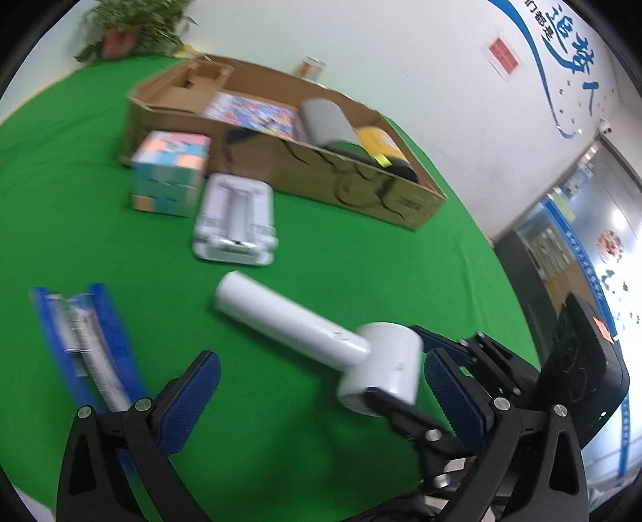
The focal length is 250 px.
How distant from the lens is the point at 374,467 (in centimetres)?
16.2

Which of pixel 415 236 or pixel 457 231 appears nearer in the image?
pixel 415 236

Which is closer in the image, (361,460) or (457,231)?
(361,460)

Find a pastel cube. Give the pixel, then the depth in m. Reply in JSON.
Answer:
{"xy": [169, 172], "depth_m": 0.171}

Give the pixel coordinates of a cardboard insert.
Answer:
(192, 79)

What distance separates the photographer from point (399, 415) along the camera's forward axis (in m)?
0.119

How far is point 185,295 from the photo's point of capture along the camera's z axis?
0.176 m

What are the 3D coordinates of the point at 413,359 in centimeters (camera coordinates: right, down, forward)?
(6.7, 5.9, 16.5)

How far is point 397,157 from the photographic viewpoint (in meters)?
0.302

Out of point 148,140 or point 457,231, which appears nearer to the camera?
point 148,140

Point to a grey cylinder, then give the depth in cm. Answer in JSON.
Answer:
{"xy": [328, 121], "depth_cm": 27.9}

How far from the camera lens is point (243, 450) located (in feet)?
0.439

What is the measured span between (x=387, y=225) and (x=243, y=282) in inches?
10.87

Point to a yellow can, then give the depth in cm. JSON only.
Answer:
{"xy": [380, 148], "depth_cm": 30.7}

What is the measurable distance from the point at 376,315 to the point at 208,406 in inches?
7.34

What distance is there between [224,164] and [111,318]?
202 millimetres

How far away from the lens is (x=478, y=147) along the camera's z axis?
124.9 cm

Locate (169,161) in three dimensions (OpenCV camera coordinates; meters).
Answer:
(-0.129, -0.101, 0.165)

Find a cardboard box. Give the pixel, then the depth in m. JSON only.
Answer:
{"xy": [321, 176], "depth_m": 0.286}

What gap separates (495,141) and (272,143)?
177.7 centimetres

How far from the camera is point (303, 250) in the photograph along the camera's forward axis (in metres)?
0.261

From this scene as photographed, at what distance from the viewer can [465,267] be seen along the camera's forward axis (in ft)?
1.449

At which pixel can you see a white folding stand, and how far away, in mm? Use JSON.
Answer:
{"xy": [234, 218], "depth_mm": 217}
